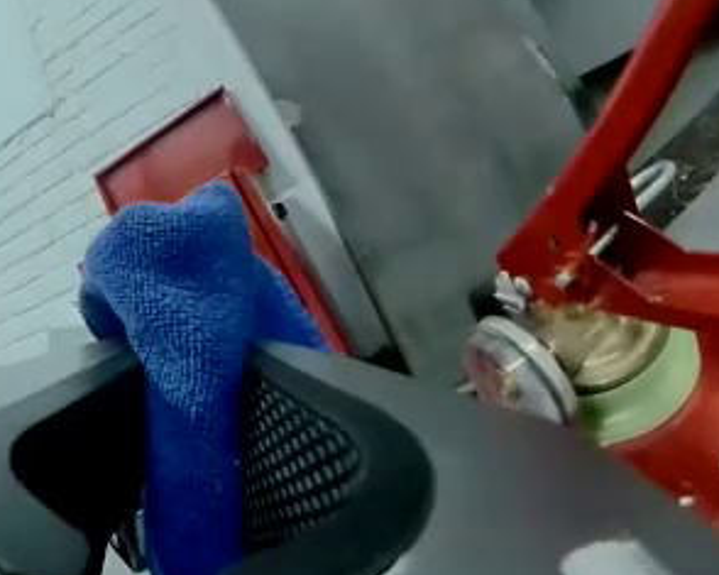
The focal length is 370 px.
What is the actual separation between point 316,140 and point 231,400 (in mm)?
457

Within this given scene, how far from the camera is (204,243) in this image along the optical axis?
3.54 inches

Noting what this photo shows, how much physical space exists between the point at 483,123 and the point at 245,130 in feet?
1.411

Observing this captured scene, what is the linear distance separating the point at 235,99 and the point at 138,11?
13.33 inches

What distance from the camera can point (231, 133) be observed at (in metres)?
0.657

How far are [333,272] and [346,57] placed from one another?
1.354ft

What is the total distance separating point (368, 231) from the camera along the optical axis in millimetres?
533

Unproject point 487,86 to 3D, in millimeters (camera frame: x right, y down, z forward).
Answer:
(202, -266, 506)

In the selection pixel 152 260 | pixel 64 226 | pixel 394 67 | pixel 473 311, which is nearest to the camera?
pixel 152 260

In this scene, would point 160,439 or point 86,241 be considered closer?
point 160,439

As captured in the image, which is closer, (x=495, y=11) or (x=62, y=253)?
(x=495, y=11)

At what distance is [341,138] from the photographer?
0.496 meters

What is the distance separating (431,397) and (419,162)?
1.548ft

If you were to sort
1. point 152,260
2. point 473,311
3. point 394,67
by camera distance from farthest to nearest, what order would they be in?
point 473,311
point 394,67
point 152,260

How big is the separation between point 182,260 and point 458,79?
532mm

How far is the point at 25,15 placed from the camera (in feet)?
1.641

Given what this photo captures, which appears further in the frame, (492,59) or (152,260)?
(492,59)

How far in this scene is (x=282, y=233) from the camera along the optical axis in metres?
0.529

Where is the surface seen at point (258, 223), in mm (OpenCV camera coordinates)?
(-139, -86, 512)

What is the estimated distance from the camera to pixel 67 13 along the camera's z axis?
0.527 m

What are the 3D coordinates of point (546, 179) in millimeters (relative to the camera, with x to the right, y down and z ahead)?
(278, -137, 548)

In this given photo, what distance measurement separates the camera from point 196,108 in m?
0.636

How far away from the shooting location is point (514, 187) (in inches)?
21.42
